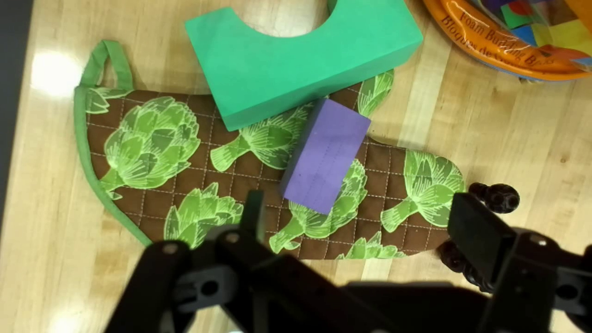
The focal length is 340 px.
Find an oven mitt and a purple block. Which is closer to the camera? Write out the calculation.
Oven mitt: at (173, 169), depth ≈ 26.5 cm
Purple block: at (334, 134), depth ≈ 24.1 cm
Depths: 24.1 < 26.5
Closer: purple block
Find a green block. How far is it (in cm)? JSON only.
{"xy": [270, 73], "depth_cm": 23.4}
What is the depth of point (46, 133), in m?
0.268
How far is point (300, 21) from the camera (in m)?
0.285
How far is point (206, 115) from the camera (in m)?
0.263
